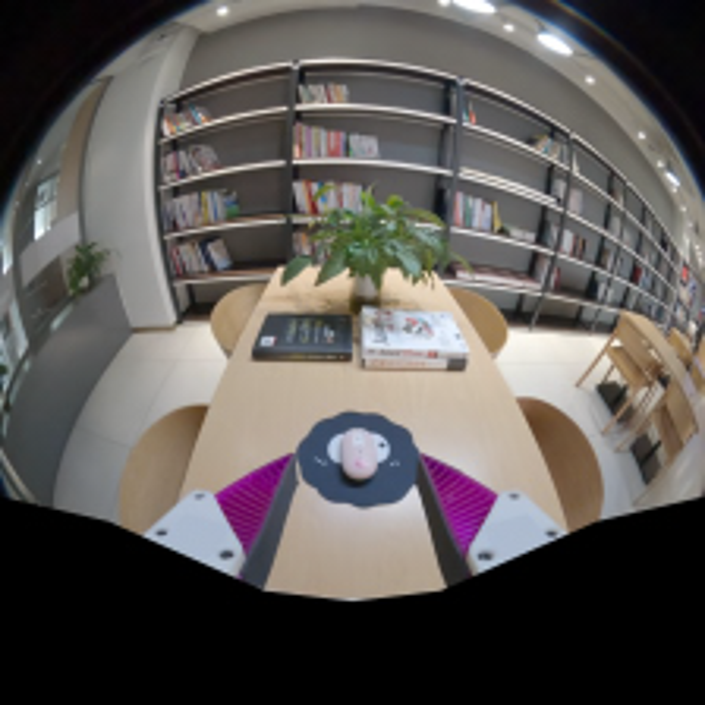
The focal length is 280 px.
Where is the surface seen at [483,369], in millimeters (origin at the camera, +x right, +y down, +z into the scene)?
(345, 48, 675)

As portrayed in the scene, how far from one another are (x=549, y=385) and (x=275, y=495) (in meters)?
2.265

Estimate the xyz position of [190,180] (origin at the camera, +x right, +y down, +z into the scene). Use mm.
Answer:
(-1210, -1269, 1465)

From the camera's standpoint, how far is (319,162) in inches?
58.17

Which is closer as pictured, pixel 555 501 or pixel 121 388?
pixel 555 501

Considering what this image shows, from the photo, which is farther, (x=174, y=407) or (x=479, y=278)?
(x=479, y=278)

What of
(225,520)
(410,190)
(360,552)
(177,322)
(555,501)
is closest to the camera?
(225,520)

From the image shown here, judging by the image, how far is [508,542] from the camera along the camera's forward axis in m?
0.062

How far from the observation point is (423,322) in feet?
2.425

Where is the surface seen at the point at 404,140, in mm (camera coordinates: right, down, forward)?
(384, -1587, 1579)

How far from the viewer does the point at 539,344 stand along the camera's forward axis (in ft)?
7.116

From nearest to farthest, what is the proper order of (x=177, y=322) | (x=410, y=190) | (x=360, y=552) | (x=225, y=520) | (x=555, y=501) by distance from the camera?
(x=225, y=520), (x=360, y=552), (x=555, y=501), (x=410, y=190), (x=177, y=322)

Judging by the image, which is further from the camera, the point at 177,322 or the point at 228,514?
the point at 177,322

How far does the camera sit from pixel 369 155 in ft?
5.218

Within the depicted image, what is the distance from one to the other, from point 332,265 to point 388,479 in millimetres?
518

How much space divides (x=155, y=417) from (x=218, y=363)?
0.619 metres

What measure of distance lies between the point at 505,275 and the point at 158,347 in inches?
122.26

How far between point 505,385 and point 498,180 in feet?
5.692

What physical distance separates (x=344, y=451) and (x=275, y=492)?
1.159 ft

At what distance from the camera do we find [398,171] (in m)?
1.762

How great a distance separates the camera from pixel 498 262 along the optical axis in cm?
225.2

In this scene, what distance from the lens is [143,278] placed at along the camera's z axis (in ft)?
5.852

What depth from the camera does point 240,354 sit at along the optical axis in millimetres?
676
